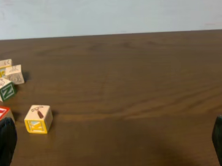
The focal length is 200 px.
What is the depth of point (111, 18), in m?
0.57
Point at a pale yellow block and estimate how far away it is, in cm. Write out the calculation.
Location: (37, 117)
Opposite edges: (24, 119), (53, 119)
Size in the image = 53 - 24 = 29 px
Actual size: about 4.2 cm
Depth = focal length * actual size / size in the image = 200 * 4.2 / 29 = 29.0 cm
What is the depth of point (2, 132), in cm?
8.4
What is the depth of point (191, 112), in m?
0.33
